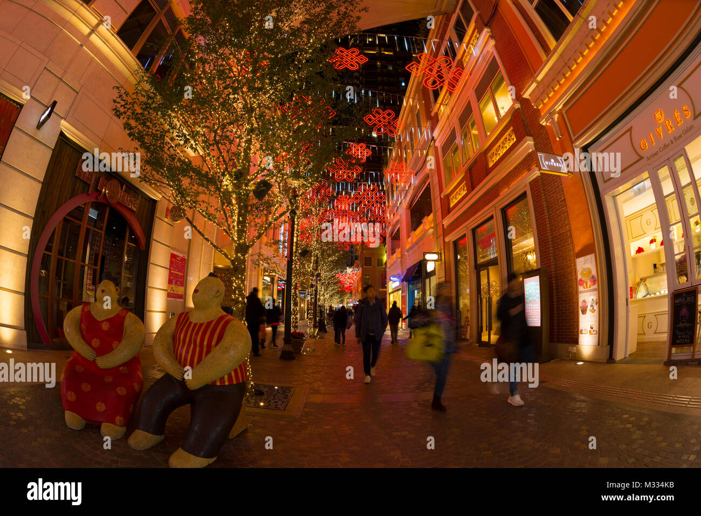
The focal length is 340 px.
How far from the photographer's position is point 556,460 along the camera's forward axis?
10.2ft

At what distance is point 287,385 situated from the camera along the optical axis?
6.45 metres

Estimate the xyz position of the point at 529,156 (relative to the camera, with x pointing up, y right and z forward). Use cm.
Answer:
(302, 532, 1014)

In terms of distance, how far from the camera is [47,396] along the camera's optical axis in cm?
423

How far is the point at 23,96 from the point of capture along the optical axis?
6730 millimetres

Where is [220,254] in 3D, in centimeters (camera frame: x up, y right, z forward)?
(16, -650, 1702)

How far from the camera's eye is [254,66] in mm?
6602

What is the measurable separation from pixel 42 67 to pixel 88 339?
7.16m

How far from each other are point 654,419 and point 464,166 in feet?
40.5

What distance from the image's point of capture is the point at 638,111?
674 centimetres

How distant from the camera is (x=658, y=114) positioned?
20.6 ft

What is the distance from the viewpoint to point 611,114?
720 cm

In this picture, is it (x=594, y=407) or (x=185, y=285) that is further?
(x=185, y=285)

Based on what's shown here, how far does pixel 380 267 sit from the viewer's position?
61.5 meters

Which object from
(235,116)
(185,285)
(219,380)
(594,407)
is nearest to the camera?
(219,380)

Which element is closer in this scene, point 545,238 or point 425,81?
point 545,238

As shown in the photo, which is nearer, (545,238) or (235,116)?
(235,116)

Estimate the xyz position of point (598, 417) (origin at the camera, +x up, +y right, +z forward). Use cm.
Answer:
(-196, 304, 418)

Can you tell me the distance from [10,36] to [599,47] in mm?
12062

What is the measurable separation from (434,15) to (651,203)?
1354 centimetres

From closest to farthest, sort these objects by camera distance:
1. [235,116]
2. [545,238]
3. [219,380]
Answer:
[219,380] → [235,116] → [545,238]

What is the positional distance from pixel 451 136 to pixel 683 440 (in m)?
15.7

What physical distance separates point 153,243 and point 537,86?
1232 centimetres
